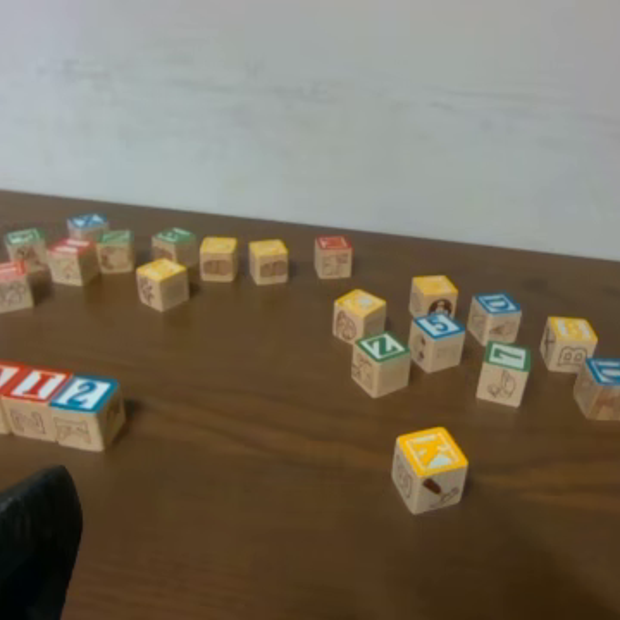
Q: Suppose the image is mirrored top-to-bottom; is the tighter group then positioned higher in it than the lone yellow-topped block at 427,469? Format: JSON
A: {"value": "no"}
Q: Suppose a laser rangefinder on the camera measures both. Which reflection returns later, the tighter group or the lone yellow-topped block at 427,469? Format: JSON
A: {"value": "the tighter group"}
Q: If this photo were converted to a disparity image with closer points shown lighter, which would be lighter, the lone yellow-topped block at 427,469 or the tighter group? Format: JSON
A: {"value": "the lone yellow-topped block"}
